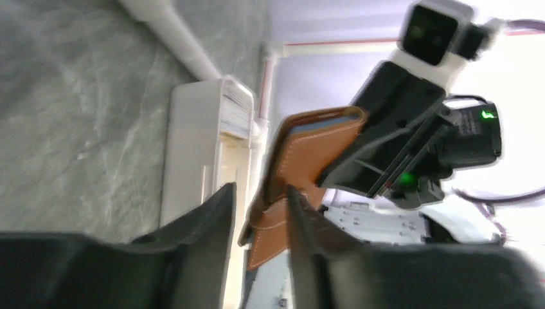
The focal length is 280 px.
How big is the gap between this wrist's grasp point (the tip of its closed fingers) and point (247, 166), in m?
0.199

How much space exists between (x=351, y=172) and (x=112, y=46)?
0.672 feet

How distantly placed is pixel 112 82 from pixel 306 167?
0.537 feet

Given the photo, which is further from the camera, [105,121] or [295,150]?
[105,121]

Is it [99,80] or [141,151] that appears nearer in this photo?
[99,80]

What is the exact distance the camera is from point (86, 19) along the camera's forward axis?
7.36 inches

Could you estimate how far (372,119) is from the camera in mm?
203

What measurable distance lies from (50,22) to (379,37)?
0.622m

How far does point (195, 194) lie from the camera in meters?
0.266

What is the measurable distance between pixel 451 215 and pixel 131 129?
43.5cm

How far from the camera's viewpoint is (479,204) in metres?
0.433

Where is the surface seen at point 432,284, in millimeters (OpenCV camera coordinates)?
(19, 15, 33)

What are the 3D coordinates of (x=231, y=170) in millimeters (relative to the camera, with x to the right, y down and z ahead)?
(-51, 18, 350)

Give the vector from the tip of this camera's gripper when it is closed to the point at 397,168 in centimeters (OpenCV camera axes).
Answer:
(10.8, -0.8, 7.5)

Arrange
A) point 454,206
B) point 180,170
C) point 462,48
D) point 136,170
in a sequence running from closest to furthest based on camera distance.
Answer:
point 462,48 → point 136,170 → point 180,170 → point 454,206

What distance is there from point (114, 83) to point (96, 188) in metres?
0.082

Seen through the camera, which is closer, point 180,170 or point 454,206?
point 180,170

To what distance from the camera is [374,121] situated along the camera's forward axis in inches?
7.93

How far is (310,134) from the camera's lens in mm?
153

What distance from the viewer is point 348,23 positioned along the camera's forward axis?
62.1cm

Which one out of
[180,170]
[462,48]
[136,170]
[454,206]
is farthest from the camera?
[454,206]

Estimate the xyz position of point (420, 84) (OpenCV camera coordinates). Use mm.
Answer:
(111, -53, 206)

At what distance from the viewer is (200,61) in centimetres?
28.8

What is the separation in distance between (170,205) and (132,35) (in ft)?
0.515

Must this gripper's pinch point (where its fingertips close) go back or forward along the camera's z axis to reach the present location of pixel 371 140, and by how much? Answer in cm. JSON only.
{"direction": "forward", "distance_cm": 4.1}

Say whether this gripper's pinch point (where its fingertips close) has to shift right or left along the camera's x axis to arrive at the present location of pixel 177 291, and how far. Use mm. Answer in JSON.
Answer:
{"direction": "left", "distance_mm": 21}

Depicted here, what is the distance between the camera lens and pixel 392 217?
0.535 m
